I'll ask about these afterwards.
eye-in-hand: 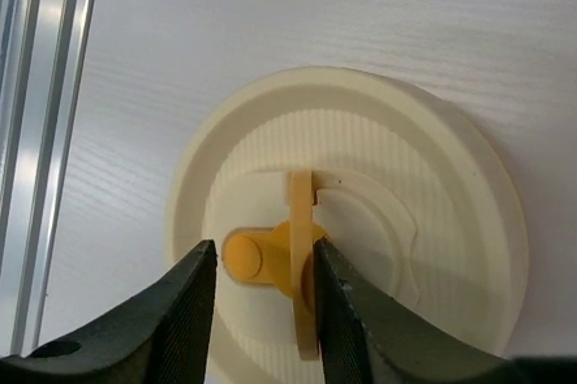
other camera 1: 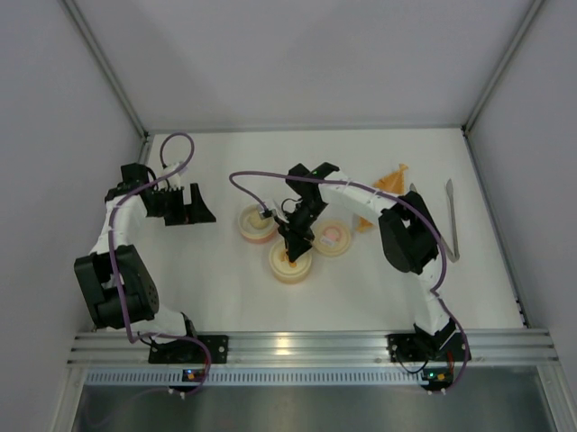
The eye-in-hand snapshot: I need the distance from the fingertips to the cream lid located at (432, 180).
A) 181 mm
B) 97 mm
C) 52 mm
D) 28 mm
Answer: C
